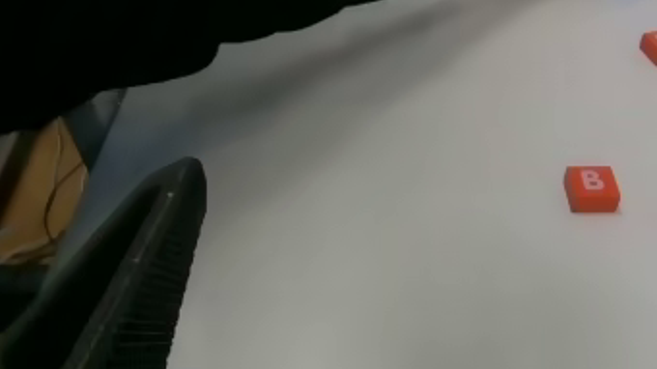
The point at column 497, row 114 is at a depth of 47.5 cm.
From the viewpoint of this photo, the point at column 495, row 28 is 56.4 cm away.
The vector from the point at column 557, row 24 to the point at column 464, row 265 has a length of 30.1 cm.
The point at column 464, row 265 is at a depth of 37.5 cm.
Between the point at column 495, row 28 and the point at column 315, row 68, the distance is 17.1 cm.
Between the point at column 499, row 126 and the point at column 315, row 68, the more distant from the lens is the point at column 315, row 68.
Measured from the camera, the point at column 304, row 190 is 43.5 cm away.
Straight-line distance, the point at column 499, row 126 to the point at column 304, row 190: 15.7 cm.
